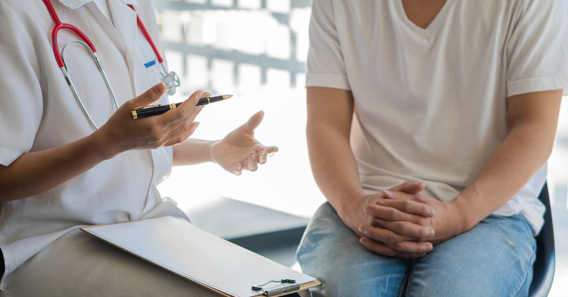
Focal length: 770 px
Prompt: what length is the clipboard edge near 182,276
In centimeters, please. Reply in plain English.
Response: Measured end to end, the clipboard edge near 182,276 is approximately 32.6 cm.

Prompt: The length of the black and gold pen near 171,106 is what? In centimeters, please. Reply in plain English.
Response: The physical length of the black and gold pen near 171,106 comes to roughly 12.7 cm.

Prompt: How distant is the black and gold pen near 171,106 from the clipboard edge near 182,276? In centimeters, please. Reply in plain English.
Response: In the real scene, the clipboard edge near 182,276 and the black and gold pen near 171,106 are separated by 22.0 cm, point to point.

